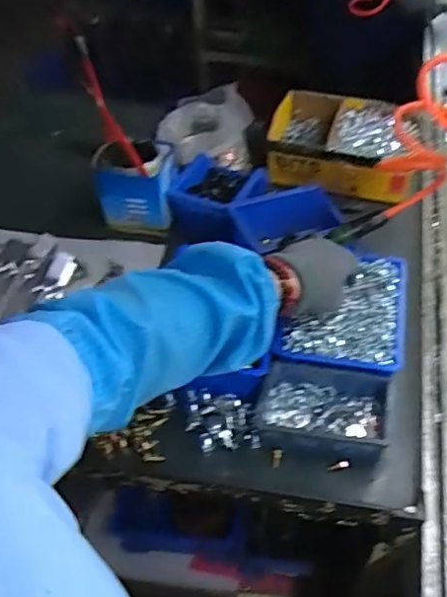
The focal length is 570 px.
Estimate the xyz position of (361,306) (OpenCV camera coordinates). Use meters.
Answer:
(0.171, 0.011, 0.691)

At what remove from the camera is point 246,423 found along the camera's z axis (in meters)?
0.63

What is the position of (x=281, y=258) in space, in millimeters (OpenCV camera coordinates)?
(60, -39, 582)

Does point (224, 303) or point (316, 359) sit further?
point (316, 359)

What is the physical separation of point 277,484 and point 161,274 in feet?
0.84

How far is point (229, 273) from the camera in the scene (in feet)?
1.76

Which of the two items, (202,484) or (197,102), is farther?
(197,102)

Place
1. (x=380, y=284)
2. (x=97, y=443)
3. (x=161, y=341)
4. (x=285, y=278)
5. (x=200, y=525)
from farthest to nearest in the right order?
(x=200, y=525) → (x=380, y=284) → (x=97, y=443) → (x=285, y=278) → (x=161, y=341)

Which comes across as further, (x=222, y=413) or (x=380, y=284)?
(x=380, y=284)

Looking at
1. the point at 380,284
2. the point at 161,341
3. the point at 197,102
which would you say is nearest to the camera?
the point at 161,341

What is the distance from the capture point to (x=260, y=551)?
0.89 metres

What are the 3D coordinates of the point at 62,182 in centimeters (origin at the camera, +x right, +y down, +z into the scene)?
(-26.7, -19.1, 105.3)

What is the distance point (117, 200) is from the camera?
2.844 ft

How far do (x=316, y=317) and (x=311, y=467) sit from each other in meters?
0.18

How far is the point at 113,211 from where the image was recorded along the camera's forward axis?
0.89m

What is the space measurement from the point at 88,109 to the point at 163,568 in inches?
33.99

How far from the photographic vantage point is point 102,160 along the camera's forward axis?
889mm

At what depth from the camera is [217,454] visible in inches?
24.27

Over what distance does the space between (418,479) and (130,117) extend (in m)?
0.88

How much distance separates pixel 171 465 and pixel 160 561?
0.41 m

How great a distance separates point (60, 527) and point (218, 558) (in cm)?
68.7

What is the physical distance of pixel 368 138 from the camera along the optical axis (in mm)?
1020

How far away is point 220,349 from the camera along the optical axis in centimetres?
52.1
